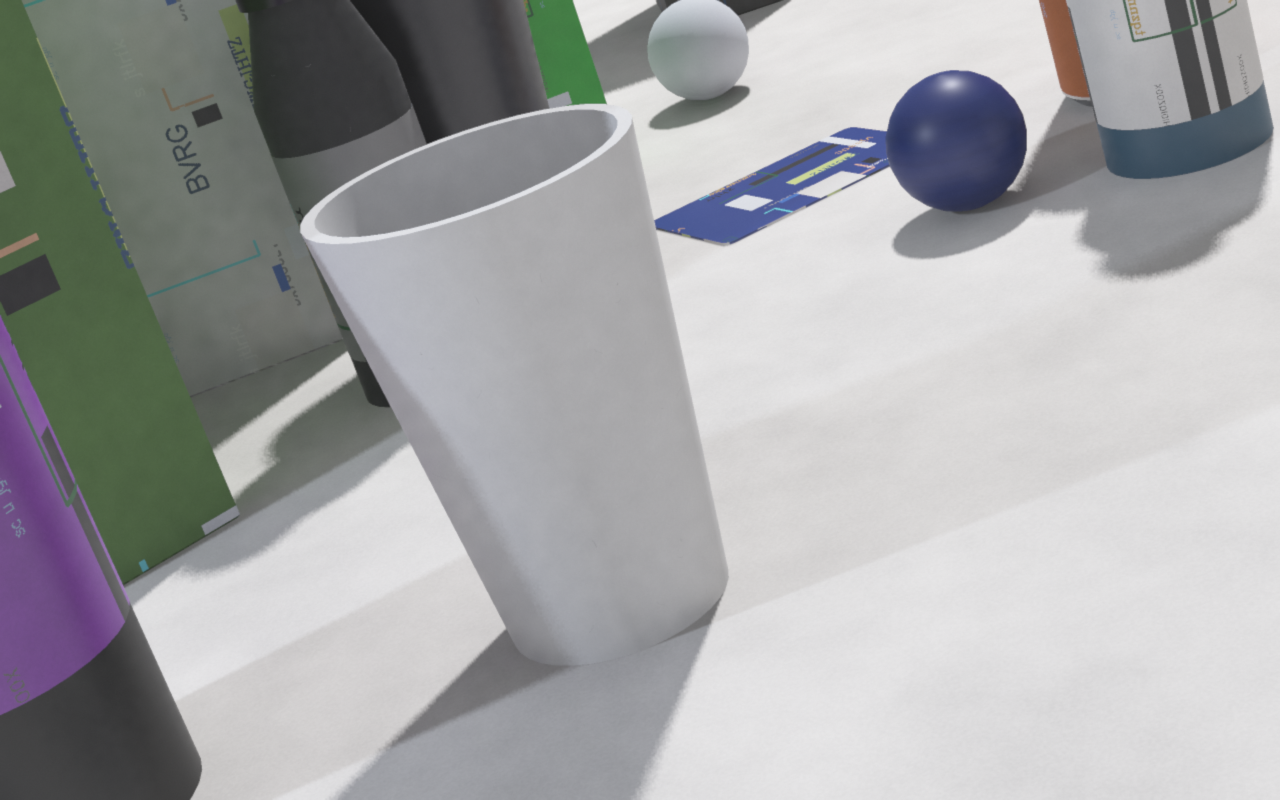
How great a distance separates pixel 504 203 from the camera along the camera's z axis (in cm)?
39.6

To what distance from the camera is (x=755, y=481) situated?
0.50 meters

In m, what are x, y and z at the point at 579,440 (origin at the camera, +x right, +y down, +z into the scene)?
(-0.012, 0.008, 0.419)

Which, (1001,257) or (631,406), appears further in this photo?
(1001,257)

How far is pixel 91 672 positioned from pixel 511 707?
0.274 feet

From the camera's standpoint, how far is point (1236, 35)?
0.59m

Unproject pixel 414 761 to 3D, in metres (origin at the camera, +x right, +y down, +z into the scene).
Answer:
(-0.045, 0.072, 0.428)

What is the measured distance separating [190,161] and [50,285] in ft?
0.46

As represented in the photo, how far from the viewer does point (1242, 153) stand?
59.7 centimetres

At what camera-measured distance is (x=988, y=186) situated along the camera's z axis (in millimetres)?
610

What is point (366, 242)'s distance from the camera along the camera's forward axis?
40.2cm

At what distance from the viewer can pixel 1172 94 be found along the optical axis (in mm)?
589

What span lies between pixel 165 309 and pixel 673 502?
0.30m

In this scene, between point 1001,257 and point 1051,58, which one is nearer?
point 1001,257

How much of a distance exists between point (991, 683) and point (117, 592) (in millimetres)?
177

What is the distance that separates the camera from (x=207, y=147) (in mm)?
674

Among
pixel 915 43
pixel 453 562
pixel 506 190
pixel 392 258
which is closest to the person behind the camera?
pixel 392 258

